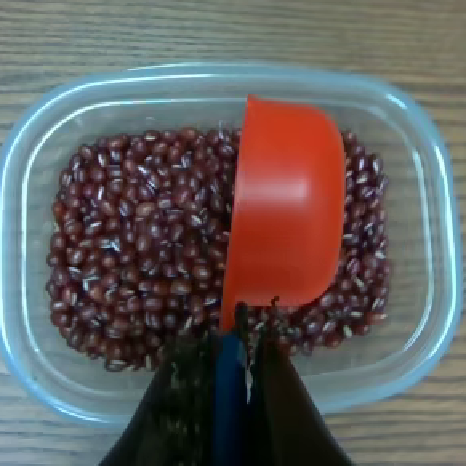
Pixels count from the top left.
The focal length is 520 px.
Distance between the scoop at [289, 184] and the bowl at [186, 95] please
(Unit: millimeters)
69 millimeters
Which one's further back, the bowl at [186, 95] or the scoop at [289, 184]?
the bowl
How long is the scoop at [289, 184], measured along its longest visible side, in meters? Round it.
0.05 meters
